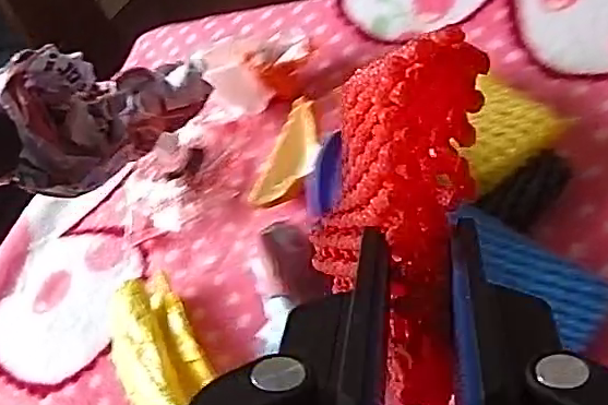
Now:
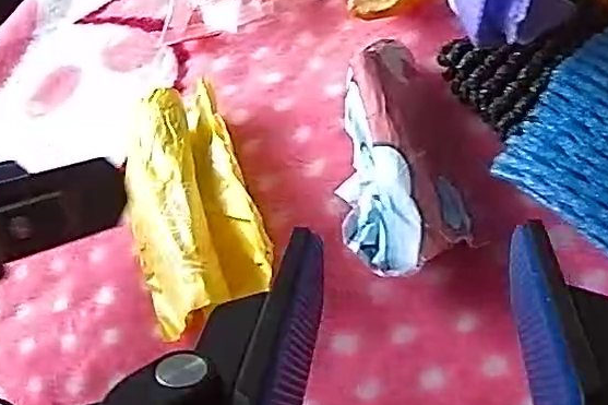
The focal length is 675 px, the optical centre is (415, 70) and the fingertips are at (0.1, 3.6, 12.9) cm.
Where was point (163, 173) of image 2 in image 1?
[138, 338]
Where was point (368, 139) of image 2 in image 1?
[268, 294]
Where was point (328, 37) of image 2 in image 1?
[244, 224]
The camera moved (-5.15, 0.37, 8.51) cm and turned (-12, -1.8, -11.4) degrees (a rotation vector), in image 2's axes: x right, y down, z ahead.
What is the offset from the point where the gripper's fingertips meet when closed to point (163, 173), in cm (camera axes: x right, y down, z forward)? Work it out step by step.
Match in image 1: (138, 338)
Lens distortion: too large to triangulate
Estimated depth ≈ 20.5 cm
Right of the camera ≈ -8.2 cm
Down from the camera ≈ 3.3 cm
From the fingertips = (right, down, depth) - fingertips = (-8.2, 3.3, 20.5) - (0.1, 3.6, 12.9) = (-8.3, -0.3, 7.6) cm
Is that point where the fingertips would close? no
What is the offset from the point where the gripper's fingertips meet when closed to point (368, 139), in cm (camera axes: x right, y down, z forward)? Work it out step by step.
Match in image 1: (268, 294)
Lens distortion: too large to triangulate
Estimated depth ≈ 19.5 cm
Right of the camera = (x - centre x) · depth / focal length = (368 - 415) · 19.5 / 675 = -1.4 cm
Down from the camera = (y - centre y) · depth / focal length = (139 - 70) · 19.5 / 675 = 2.0 cm
From the fingertips = (right, down, depth) - fingertips = (-1.4, 2.0, 19.5) - (0.1, 3.6, 12.9) = (-1.5, -1.6, 6.6) cm
Is that point where the fingertips would close? no
